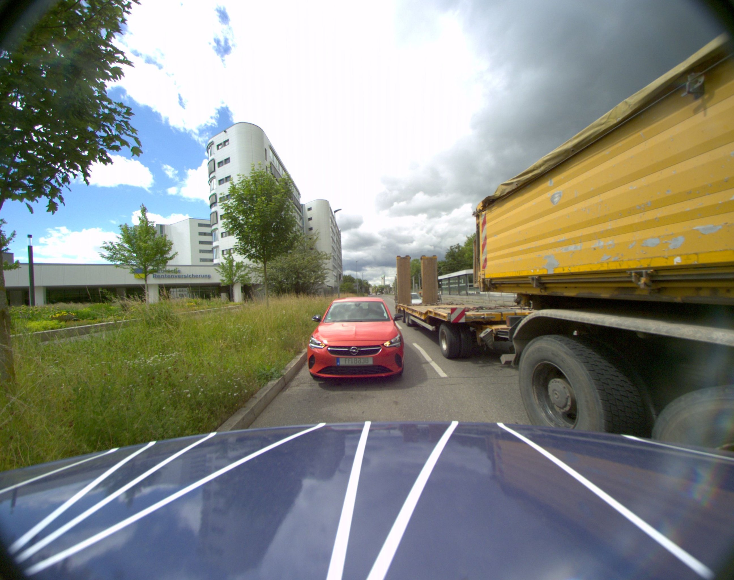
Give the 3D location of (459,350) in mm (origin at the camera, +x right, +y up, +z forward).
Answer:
(1958, -1241, 5527)

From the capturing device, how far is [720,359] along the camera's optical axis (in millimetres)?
1351

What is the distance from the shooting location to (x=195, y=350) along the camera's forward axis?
5.45m

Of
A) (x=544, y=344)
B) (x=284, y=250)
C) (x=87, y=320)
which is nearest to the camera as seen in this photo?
(x=544, y=344)

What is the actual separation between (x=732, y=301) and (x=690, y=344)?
2.52 feet

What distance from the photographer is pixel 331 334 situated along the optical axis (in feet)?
15.5

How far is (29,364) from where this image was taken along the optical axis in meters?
4.78

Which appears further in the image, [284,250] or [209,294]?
[209,294]

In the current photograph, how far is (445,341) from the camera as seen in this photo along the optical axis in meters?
5.62

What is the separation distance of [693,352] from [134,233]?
2135cm

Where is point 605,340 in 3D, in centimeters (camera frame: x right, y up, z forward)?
(173, -34, 188)

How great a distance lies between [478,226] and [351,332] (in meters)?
2.75

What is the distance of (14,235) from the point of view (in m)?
13.4

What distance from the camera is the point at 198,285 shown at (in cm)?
4056

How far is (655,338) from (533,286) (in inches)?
33.2

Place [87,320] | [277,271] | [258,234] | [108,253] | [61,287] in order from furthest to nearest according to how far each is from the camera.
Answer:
[61,287]
[277,271]
[108,253]
[87,320]
[258,234]

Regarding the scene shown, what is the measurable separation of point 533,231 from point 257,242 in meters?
10.1

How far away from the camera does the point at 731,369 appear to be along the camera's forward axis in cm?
123

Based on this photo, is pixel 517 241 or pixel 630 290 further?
pixel 517 241

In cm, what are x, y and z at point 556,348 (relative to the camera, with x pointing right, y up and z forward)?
(205, -61, 281)

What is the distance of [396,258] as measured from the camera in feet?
47.4

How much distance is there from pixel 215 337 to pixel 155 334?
56.7 inches
